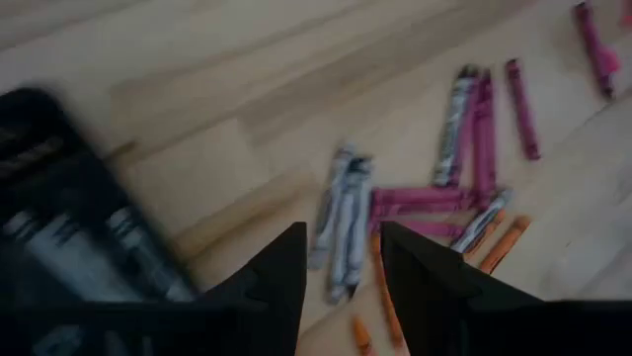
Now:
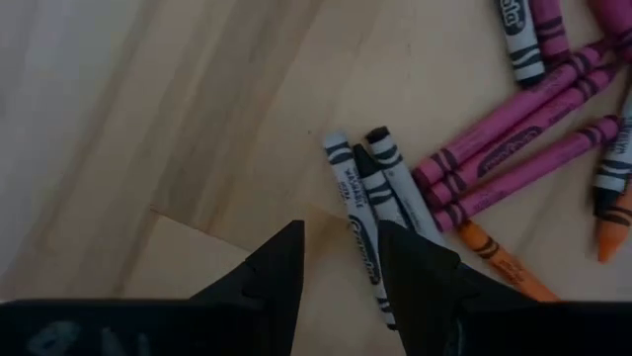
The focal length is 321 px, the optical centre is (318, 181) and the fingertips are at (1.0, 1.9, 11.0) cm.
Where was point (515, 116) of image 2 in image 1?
[426, 195]
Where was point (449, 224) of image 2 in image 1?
[371, 229]
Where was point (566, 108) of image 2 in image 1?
[447, 207]
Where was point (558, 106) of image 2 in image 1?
[444, 204]
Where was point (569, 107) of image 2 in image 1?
[448, 208]
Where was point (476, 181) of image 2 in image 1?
[395, 215]
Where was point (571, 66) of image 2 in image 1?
[457, 191]
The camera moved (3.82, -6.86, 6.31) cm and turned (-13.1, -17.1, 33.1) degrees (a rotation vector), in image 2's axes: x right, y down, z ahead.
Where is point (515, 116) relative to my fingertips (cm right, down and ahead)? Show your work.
Match in image 1: (426, 195)
Lens distortion: small
Corrected for the turn = (426, 195) rotated by (13.1, 17.1, -33.1) degrees = (515, 15)
Disparity in y = 15 - 116 = -101 px
Pixels from centre = 15 - 181 = -166 px
Depth = (focal length × move down - pixels from centre × move ahead) / disparity = (321 × (-6.86) - (-166) × 6.31) / (-101) = (-2202.06 - (-1047.46)) / (-101) = -1154.6 / (-101) = 11.4 cm
Right of the camera = (x - centre x) × depth / focal length = (515 - 318) × 11.4 / 321 = 7.0 cm
Down from the camera = (y - centre y) × depth / focal length = (116 - 181) × 11.4 / 321 = -2.3 cm
From the fingertips = (right, down, depth) - fingertips = (7.0, -2.3, 11.4) - (1.0, 1.9, 11.0) = (6.0, -4.2, 0.4) cm
Is that point where the fingertips would close? no
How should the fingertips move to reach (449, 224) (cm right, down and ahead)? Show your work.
Match in image 1: (371, 229)
Lens distortion: small
Corrected for the turn = (371, 229) rotated by (13.1, 17.1, -33.1) degrees = (471, 90)
Disparity in y = 90 - 224 = -134 px
Pixels from centre = 90 - 181 = -91 px
Depth = (focal length × move down - pixels from centre × move ahead) / disparity = (321 × (-6.86) - (-91) × 6.31) / (-134) = (-2202.06 - (-574.21)) / (-134) = -1627.85 / (-134) = 12.1 cm
Right of the camera = (x - centre x) × depth / focal length = (449 - 318) × 12.1 / 321 = 4.9 cm
Down from the camera = (y - centre y) × depth / focal length = (224 - 181) × 12.1 / 321 = 1.6 cm
From the fingertips = (right, down, depth) - fingertips = (4.9, 1.6, 12.1) - (1.0, 1.9, 11.0) = (3.9, -0.3, 1.1) cm
Is that point where the fingertips would close? maybe
